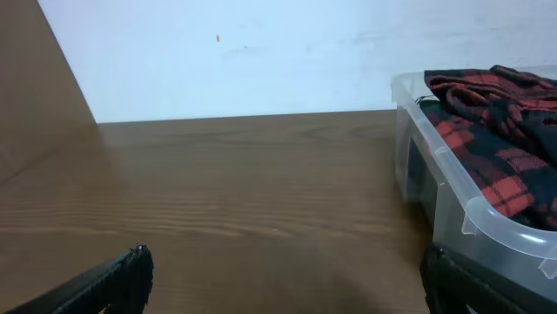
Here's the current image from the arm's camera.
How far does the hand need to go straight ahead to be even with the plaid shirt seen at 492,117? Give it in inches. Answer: 6.4 in.
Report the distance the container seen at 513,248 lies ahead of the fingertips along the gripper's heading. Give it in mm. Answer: 32 mm.
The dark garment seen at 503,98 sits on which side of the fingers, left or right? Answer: Right.
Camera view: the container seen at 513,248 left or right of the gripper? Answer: Right.
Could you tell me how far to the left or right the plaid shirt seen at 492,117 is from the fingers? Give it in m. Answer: 0.184 m right.
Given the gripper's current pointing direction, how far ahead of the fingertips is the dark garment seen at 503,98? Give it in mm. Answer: 186 mm.
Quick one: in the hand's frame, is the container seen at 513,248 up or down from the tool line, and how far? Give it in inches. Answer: 1.0 in down.
